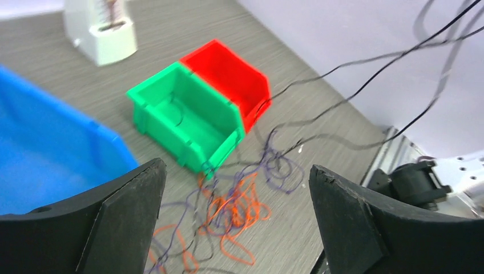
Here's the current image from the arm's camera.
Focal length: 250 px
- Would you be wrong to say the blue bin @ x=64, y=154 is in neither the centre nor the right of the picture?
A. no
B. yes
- A.
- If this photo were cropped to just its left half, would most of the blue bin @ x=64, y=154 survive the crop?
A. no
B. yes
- B.
